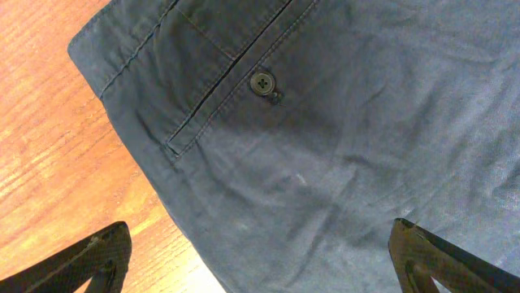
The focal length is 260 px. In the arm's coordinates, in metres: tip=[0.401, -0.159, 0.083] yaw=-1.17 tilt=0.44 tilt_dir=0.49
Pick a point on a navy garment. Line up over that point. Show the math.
Navy garment: pixel (286, 176)
Where the gripper would land: (262, 201)
Gap right in the picture: about 0.015 m
Gap up in the picture: about 0.017 m
Picture right, in the arm's axes = (cos(yaw), sin(yaw)) = (cos(-1.17), sin(-1.17)) = (0.390, -0.921)
Picture up, in the arm's axes = (-sin(yaw), cos(yaw)) = (0.921, 0.390)
Move = gap right * picture right + gap up * picture up = 0.015 * (0.390, -0.921) + 0.017 * (0.921, 0.390) = (0.022, -0.007) m
Goal = tip + move = (0.401, -0.159) + (0.022, -0.007) = (0.423, -0.166) m
Distance to move = sqrt(0.022^2 + (-0.007)^2) = 0.023 m
Lined up before the move (within 0.02 m)? 0.023 >= 0.02, so no
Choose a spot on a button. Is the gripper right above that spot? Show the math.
Button: pixel (262, 80)
Where the gripper would land: (262, 201)
Gap right in the picture: about 0.000 m
Gap up in the picture: about 0.076 m
Picture right, in the arm's axes = (cos(yaw), sin(yaw)) = (cos(-1.17), sin(-1.17)) = (0.390, -0.921)
Picture up, in the arm's axes = (-sin(yaw), cos(yaw)) = (0.921, 0.390)
Move = gap right * picture right + gap up * picture up = 0.000 * (0.390, -0.921) + 0.076 * (0.921, 0.390) = (0.070, 0.030) m
Goal = tip + move = (0.401, -0.159) + (0.070, 0.030) = (0.471, -0.129) m
Distance to move = sqrt(0.070^2 + 0.030^2) = 0.076 m
Lined up (within 0.02 m)? 0.076 >= 0.02, so no
